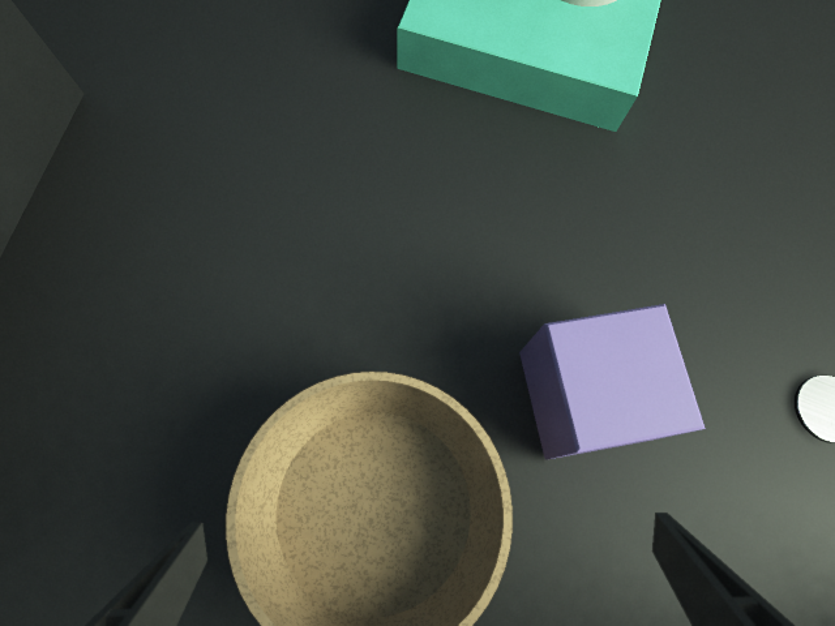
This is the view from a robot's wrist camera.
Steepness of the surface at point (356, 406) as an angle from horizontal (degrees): 67°
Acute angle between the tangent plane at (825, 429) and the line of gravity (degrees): 89°
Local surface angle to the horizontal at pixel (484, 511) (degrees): 71°
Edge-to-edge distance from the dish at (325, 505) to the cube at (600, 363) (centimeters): 1.9 cm
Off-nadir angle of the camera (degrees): 18°
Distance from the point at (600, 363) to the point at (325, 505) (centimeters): 9.2 cm
